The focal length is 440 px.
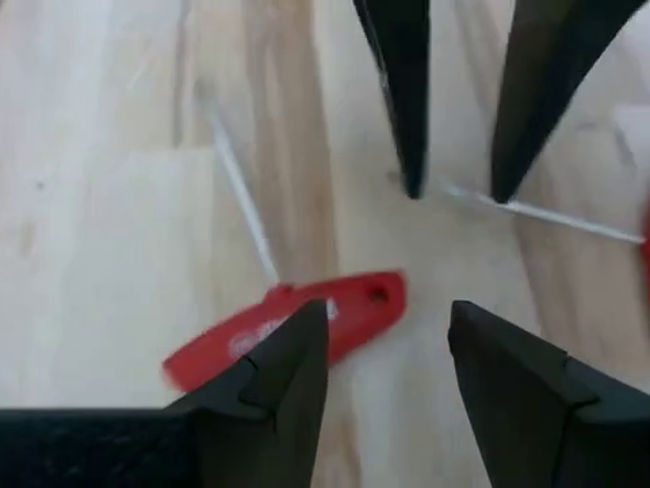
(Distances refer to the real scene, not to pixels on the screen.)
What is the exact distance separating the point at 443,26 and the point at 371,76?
0.050 metres

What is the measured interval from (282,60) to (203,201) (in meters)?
0.076

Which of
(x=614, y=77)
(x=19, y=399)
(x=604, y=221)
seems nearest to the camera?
(x=19, y=399)

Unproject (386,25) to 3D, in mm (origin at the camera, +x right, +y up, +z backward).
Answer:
(16, 55, -109)

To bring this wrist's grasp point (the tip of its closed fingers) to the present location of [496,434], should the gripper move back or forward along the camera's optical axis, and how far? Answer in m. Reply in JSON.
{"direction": "back", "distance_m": 0.031}

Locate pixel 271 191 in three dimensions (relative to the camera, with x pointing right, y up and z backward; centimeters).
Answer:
(-2.0, 2.0, -16.7)

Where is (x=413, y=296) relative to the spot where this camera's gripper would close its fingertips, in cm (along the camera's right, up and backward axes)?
(1.4, 0.1, -4.4)

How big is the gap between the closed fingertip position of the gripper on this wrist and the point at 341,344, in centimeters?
2.9

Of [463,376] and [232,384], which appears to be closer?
[232,384]

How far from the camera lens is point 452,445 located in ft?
0.434

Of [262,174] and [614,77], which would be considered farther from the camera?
[614,77]

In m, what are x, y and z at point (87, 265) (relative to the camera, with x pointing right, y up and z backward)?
(-0.080, -0.007, -0.153)

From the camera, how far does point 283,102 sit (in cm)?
18.5

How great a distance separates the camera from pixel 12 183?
0.542ft

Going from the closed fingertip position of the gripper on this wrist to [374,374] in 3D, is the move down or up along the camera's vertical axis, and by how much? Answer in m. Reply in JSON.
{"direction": "down", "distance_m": 0.023}

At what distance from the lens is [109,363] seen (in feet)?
0.459

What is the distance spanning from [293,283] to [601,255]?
118 mm

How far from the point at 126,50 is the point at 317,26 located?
0.278 feet

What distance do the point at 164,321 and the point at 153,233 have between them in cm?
3.3

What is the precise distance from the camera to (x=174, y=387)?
0.138 metres

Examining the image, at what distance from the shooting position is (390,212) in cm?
16.5

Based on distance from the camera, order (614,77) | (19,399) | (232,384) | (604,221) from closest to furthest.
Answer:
(232,384) → (19,399) → (604,221) → (614,77)

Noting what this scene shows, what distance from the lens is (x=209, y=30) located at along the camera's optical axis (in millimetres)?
201

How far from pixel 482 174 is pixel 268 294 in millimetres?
98

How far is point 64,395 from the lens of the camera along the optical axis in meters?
0.136

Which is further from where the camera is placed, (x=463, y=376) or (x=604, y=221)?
(x=604, y=221)

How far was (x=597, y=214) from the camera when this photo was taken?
16.8 cm
